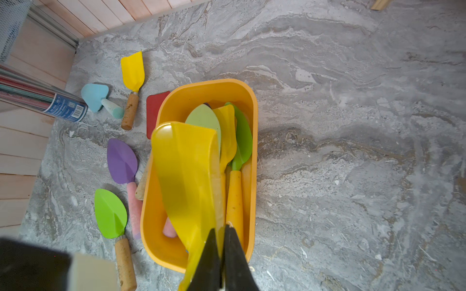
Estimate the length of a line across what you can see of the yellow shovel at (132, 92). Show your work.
Actual size ≈ 17.6 cm
Edges: (132, 54), (132, 125)
Size in the image = 125 − 54 = 71 px
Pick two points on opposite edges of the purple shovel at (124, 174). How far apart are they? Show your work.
Actual size ≈ 20.3 cm
Edges: (118, 139), (137, 239)
Size in the image = √((137 − 118)² + (239 − 139)²) = 102 px
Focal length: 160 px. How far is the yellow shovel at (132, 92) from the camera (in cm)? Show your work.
Distance from the camera = focal length × actual size / size in the image = 160 × 17.6 / 71 = 39.7 cm
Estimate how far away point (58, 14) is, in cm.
48.5
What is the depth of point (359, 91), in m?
0.241
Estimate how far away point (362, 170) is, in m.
0.219
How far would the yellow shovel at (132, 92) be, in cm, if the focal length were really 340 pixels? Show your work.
Distance from the camera = focal length × actual size / size in the image = 340 × 17.6 / 71 = 84.3 cm
